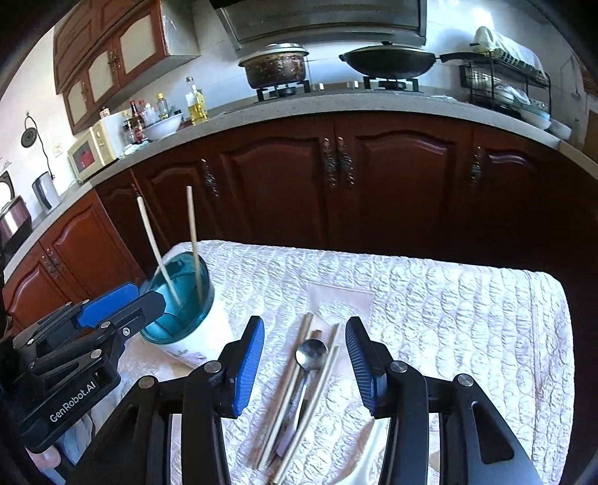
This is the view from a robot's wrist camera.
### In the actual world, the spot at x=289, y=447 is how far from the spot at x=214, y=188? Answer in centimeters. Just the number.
75.8

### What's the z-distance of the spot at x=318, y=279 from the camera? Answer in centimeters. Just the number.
35.9

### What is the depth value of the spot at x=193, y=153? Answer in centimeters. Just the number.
63.3

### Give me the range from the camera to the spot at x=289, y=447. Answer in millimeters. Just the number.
207

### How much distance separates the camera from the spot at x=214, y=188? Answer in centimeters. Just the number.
72.3

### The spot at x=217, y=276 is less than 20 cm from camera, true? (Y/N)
N.

